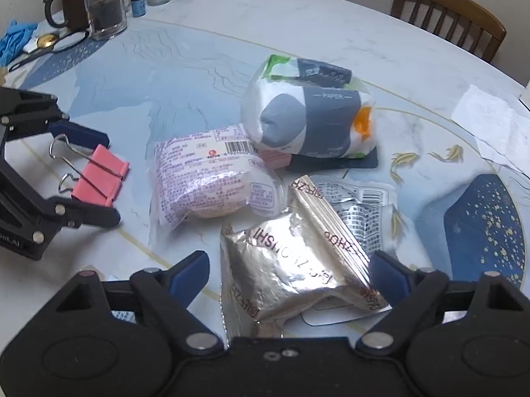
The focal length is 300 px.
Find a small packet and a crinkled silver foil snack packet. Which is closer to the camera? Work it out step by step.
Small packet: pixel (207, 174), depth ≈ 17.5 cm
Crinkled silver foil snack packet: pixel (300, 258), depth ≈ 13.4 cm
Comparison: 13.4 < 17.5
Closer to the camera: crinkled silver foil snack packet
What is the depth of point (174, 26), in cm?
38.9
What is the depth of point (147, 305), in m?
0.067
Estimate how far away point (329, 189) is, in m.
0.221
